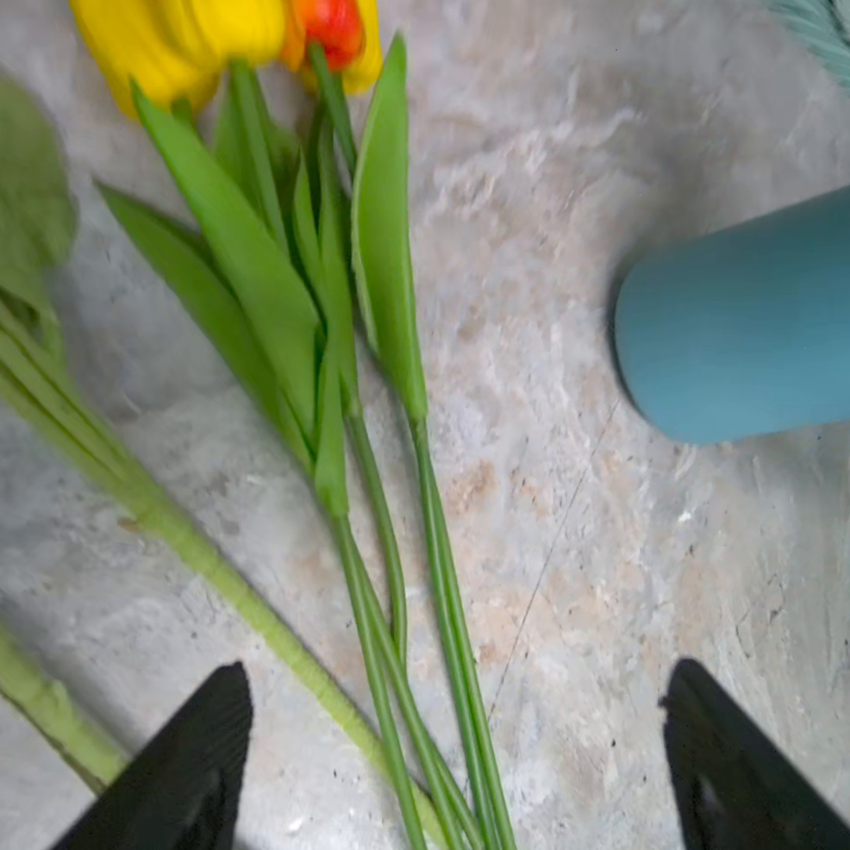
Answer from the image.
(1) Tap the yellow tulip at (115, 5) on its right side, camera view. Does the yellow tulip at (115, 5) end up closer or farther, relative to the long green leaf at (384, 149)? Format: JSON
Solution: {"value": "farther"}
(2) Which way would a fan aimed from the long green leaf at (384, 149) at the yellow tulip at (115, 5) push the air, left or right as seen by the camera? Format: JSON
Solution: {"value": "left"}
